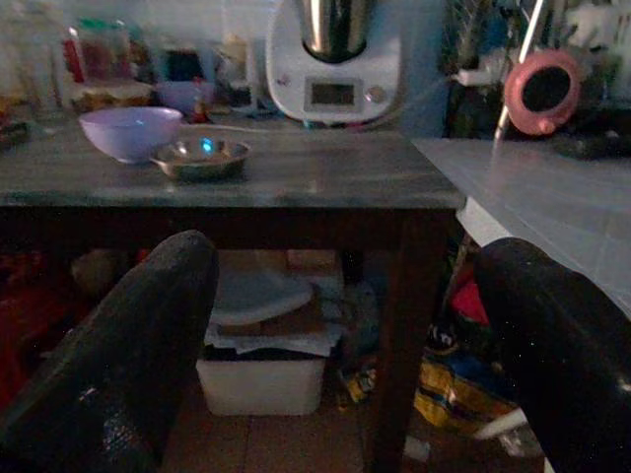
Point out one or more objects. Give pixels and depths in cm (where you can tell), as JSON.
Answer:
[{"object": "steel bowl", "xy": [200, 157]}, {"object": "grey table", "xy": [296, 177], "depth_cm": 53.9}]

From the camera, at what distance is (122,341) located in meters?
0.06

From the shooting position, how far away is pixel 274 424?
0.95 meters

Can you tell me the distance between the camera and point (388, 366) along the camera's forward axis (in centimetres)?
62.2

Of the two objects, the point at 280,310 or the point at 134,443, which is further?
the point at 280,310

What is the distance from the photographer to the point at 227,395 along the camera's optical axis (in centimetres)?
92.7

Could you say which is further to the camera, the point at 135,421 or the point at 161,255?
the point at 161,255

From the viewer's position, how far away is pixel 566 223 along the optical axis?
421 millimetres

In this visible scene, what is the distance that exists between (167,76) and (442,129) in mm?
704

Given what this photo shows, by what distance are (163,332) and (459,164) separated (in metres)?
0.62

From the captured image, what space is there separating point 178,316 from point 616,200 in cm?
56.7

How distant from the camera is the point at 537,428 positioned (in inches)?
3.00

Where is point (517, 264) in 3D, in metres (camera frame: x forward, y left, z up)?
(0.084, -0.043, -0.007)

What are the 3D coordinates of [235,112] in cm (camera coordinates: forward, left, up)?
(92.0, 18.4, 27.0)

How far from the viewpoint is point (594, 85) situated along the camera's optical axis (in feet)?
2.43

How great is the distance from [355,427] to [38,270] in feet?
2.53

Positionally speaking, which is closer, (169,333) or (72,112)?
(169,333)

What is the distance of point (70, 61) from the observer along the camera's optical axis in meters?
0.86
